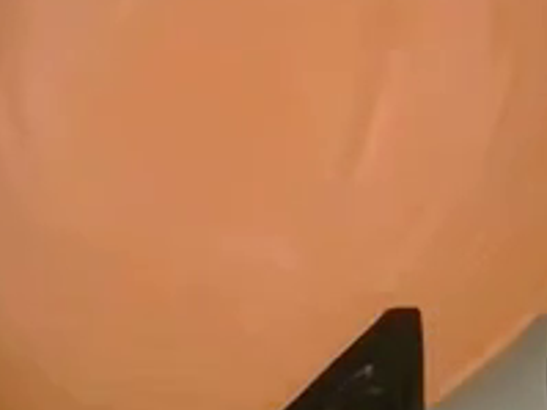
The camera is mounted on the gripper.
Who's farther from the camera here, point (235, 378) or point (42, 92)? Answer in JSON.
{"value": "point (42, 92)"}
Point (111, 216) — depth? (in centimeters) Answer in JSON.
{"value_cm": 28.0}
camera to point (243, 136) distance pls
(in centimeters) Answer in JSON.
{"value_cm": 27.0}
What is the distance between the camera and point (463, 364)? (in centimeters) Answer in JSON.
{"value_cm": 20.4}
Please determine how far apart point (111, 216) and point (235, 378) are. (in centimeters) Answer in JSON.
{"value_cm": 6.7}
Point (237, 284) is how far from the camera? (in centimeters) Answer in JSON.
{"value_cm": 26.1}
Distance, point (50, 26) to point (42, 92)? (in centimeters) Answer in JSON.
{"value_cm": 2.2}
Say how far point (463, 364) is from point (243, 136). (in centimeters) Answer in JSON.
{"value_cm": 10.3}
